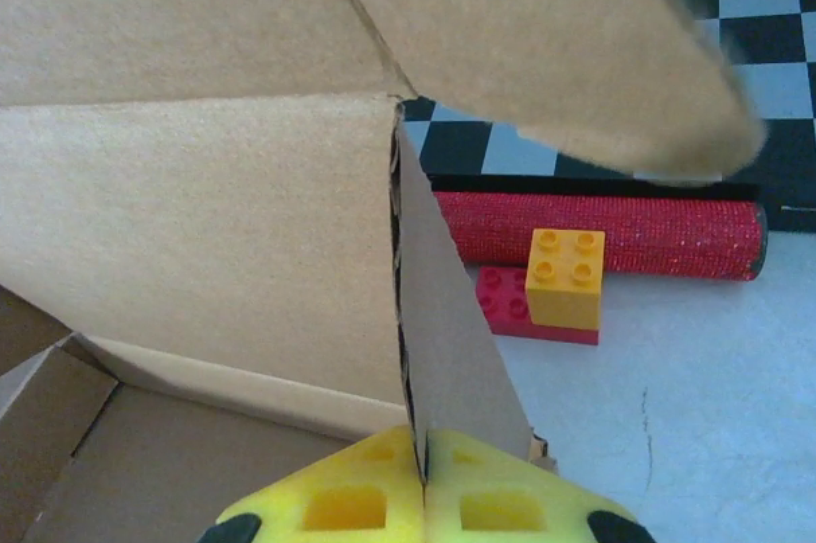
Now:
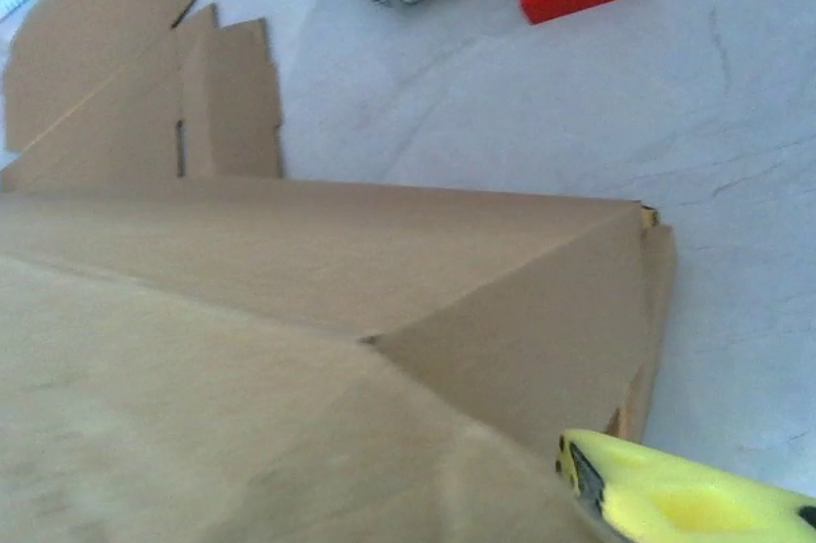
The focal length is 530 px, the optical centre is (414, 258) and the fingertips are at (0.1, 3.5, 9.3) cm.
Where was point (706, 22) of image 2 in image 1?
[637, 401]
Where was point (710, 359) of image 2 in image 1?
out of view
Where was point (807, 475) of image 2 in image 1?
out of view
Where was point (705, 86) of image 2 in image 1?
[627, 468]
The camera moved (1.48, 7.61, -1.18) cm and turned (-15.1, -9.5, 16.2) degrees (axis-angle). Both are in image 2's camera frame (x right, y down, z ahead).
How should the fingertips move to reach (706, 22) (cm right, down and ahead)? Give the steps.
In image 1: (637, 401)
Lens distortion: small
With the camera's turn undone = (637, 401) rotated by (15.1, 9.5, -16.2) degrees = (757, 181)
Disparity in y = 181 - 22 = 159 px
Pixels from centre = 181 - 258 = -77 px
Depth = (focal length * move down - pixels from centre * move ahead) / disparity = (530 * 7.61 - (-77) * (-1.18)) / 159 = (4033.3 - 90.86) / 159 = 3942.44 / 159 = 24.8 cm
Right of the camera ~ 13.8 cm
Down from the camera ~ -11.2 cm
Offset = (right, down, depth) - fingertips = (13.8, -11.2, 24.8) - (0.1, 3.5, 9.3) = (13.7, -14.7, 15.5) cm
Between the fingers? no
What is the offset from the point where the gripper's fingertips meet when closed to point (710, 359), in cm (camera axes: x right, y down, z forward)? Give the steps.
In image 1: out of view, so can't triangulate
Depth by eye ~ 21.8 cm
Right of the camera = (x - centre x) * depth / focal length = (710 - 414) * 21.8 / 530 = 12.2 cm
Down from the camera = (y - centre y) * depth / focal length = (359 - 258) * 21.8 / 530 = 4.2 cm
Offset = (right, down, depth) - fingertips = (12.2, 4.2, 21.8) - (0.1, 3.5, 9.3) = (12.1, 0.7, 12.5) cm
Between the fingers? no
